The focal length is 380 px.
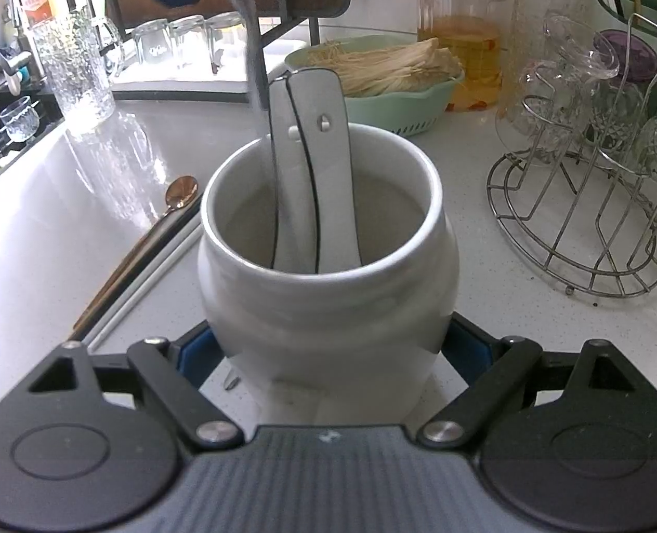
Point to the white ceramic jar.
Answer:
(326, 282)

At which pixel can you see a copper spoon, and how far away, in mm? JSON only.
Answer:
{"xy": [172, 203], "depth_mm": 292}

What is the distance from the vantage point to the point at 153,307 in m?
0.23

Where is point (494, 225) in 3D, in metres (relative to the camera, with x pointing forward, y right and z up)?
(0.261, 0.120, 0.028)

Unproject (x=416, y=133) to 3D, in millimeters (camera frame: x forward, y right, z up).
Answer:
(330, 81, 121)

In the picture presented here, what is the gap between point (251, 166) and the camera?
10.9 centimetres

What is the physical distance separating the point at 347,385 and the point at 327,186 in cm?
5.3

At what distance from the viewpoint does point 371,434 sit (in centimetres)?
5.9

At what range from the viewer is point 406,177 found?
0.355 feet

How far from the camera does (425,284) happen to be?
0.09 m

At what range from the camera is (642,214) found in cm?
24.8

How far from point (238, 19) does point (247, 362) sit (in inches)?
16.45

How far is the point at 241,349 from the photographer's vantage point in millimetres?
95

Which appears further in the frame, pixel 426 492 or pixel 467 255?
pixel 467 255

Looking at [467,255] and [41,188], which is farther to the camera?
[41,188]

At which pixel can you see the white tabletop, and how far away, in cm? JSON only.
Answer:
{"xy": [455, 198], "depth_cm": 28.0}

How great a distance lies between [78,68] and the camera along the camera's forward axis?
1.170 ft

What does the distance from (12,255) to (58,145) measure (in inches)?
7.89

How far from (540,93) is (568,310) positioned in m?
0.15

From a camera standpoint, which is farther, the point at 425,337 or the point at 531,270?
the point at 531,270
